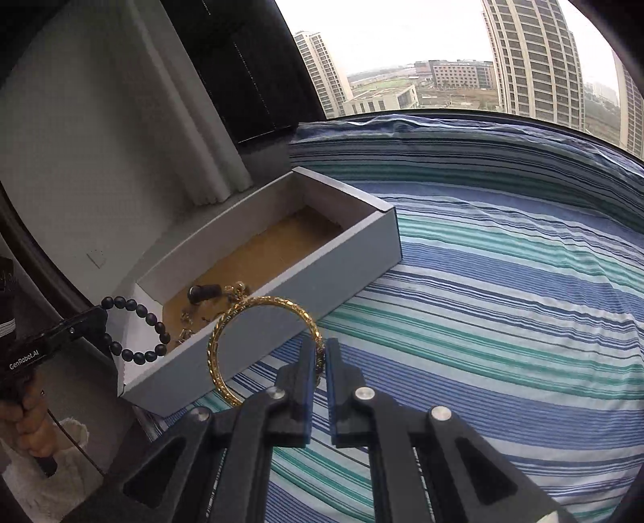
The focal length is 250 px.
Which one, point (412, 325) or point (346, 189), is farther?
point (346, 189)

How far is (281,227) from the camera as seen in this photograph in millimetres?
560

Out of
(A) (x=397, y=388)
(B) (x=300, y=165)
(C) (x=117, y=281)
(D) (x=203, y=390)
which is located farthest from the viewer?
(C) (x=117, y=281)

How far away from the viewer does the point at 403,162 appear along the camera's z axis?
0.513 metres

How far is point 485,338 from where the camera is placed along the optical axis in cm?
24.9

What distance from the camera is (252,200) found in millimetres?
518

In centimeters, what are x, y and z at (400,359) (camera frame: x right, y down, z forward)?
(9.9, 10.0, 27.7)

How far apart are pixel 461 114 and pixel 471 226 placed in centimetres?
33.7

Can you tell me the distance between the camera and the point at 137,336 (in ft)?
1.186

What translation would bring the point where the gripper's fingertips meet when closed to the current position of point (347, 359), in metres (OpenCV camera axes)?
(0.036, 0.068, 0.173)

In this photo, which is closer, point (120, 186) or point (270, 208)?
point (270, 208)

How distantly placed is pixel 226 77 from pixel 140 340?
93.6 centimetres

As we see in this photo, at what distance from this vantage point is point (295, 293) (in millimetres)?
308

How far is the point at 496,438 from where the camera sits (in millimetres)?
168

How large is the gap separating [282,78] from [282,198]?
0.467m

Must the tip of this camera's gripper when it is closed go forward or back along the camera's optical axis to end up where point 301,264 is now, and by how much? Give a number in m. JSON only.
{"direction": "forward", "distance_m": 0.169}

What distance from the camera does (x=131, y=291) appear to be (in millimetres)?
437

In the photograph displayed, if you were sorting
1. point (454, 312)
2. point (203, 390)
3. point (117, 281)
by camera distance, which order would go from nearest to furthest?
point (454, 312) < point (203, 390) < point (117, 281)

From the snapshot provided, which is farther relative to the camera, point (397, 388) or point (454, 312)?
point (454, 312)

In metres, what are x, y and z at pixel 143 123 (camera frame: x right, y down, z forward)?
(-0.734, -0.646, 0.685)

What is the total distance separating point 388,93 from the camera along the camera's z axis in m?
0.547

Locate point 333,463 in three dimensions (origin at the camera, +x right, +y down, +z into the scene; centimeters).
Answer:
(1.7, 20.6, 21.7)

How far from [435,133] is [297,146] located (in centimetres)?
39.7

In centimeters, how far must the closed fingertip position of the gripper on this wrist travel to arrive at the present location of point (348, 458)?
18.7

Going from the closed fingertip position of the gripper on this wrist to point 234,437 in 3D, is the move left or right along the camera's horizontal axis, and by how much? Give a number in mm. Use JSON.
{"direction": "left", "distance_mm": 25}

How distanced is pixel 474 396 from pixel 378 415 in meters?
0.232

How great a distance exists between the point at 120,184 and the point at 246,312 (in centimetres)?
94.8
